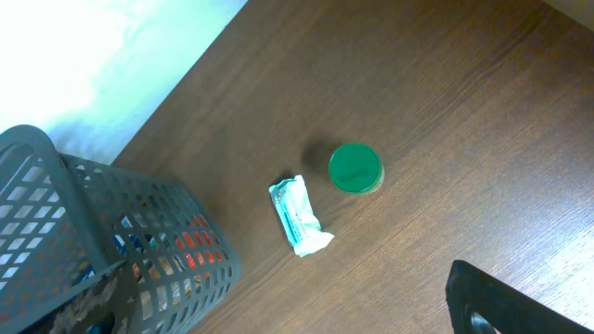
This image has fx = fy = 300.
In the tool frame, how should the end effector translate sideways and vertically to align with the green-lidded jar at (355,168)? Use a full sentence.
In the gripper frame, pointing the fingers straight at the green-lidded jar at (355,168) calls for a shift of 7.8 cm to the right and 9.3 cm down.
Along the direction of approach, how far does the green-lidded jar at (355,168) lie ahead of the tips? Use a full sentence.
The gripper's remaining advance to be level with the green-lidded jar at (355,168) is 28.2 cm.
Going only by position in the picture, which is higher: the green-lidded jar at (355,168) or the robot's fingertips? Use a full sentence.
In the picture, the green-lidded jar at (355,168) appears higher than the robot's fingertips.
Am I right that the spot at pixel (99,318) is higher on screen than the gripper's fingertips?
No.
